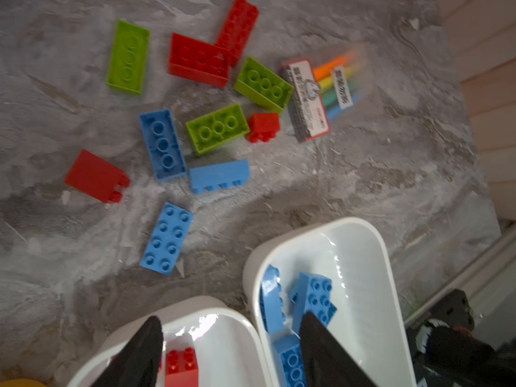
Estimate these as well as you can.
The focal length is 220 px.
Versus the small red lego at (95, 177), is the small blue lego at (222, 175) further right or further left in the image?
right
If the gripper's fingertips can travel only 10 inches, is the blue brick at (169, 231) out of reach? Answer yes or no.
no
